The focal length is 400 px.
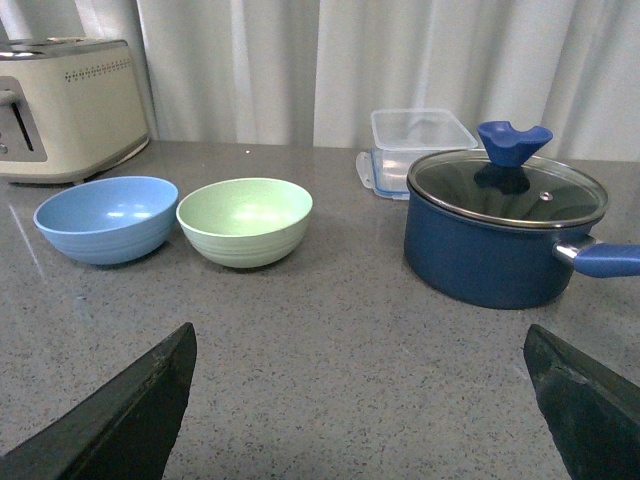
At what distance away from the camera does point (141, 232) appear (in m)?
0.365

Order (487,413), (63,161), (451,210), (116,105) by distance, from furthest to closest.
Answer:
(116,105), (63,161), (451,210), (487,413)

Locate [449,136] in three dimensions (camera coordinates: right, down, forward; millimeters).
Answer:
(213, -179, 654)

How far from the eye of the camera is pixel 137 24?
664 mm

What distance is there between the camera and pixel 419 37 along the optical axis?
0.629m

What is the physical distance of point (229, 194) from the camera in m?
0.441

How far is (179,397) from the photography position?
0.090 metres

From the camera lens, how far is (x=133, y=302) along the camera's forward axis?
13.60 inches

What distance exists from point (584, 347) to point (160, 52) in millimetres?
724

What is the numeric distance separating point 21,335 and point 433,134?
62.9cm

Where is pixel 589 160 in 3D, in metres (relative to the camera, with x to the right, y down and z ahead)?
(0.463, -0.145, 0.679)

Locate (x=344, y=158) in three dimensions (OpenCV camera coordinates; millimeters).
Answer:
(41, -146, 675)

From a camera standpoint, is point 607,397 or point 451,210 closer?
point 607,397

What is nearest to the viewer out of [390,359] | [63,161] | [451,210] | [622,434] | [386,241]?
[622,434]

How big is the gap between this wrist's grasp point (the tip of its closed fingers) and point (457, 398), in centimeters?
19.6

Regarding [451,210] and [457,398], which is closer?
[457,398]

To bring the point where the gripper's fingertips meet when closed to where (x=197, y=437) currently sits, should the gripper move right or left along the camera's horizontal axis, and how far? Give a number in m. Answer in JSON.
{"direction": "left", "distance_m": 0.081}

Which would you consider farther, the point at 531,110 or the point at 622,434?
the point at 531,110

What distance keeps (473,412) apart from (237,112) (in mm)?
646

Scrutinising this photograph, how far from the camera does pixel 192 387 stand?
0.267m

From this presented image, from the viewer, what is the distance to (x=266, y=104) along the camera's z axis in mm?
713

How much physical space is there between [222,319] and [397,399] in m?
0.152

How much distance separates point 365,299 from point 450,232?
0.301 feet

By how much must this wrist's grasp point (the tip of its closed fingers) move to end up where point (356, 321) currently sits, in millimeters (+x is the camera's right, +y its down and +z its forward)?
(21, 40, 224)

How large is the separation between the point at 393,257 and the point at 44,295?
0.329 metres

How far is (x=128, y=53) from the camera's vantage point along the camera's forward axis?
0.655 m

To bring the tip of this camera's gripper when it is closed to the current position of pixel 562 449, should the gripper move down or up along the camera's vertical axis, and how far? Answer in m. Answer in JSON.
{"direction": "down", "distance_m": 0.023}
